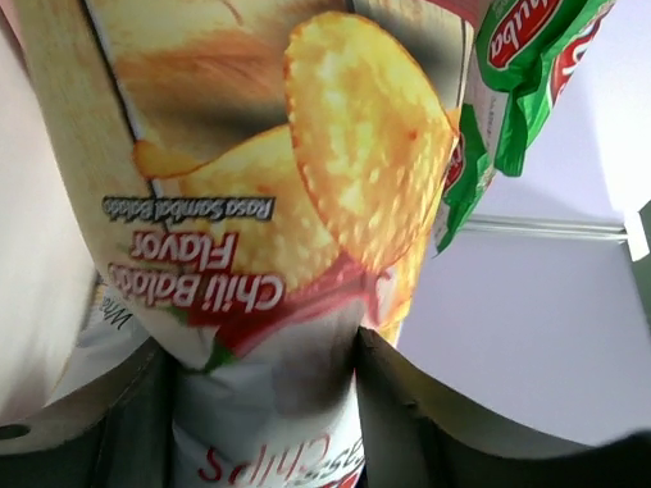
<question>Give the lateral move that would center the gripper on the red glossy chips bag located at <253, 124>.</question>
<answer>Left: 0.003 m</answer>
